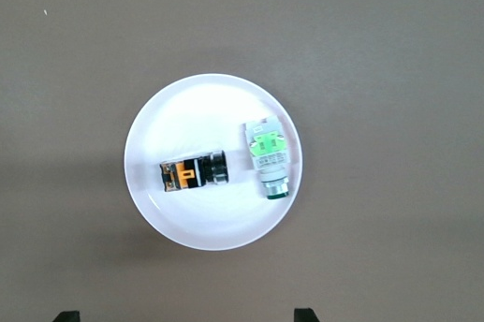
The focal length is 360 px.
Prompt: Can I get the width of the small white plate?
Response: 7.2 inches

